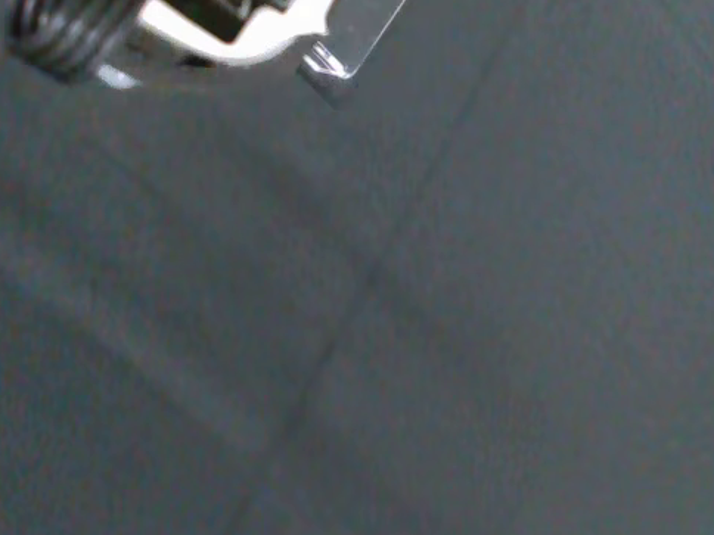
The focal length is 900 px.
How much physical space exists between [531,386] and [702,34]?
320 millimetres

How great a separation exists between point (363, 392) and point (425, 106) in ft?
0.487

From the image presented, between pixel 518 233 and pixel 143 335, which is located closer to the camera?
pixel 143 335

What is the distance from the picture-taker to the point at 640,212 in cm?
52.6

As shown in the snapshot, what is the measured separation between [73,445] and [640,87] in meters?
0.409

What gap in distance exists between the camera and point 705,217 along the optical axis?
1.859ft

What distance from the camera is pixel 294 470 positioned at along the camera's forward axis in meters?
0.347

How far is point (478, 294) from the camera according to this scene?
43.1 cm

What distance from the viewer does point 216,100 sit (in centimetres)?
36.7

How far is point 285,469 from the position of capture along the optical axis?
345 millimetres

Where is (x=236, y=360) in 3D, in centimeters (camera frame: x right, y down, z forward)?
(-4.6, 3.6, 34.4)

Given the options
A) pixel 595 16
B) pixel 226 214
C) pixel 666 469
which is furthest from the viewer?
pixel 595 16

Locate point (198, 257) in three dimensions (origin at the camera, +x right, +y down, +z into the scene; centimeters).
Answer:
(-6.0, -0.4, 34.4)

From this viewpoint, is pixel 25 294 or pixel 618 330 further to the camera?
pixel 618 330

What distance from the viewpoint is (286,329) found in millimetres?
360

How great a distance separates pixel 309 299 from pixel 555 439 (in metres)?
0.152

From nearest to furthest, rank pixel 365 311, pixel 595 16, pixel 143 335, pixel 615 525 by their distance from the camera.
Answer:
pixel 143 335
pixel 365 311
pixel 615 525
pixel 595 16

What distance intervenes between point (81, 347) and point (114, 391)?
0.062ft

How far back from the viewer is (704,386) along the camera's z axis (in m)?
0.523

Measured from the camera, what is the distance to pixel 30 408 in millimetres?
294

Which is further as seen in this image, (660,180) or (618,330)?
(660,180)

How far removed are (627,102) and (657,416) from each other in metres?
0.188

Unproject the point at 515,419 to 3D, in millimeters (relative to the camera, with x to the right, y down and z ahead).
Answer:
(75, 72, 425)
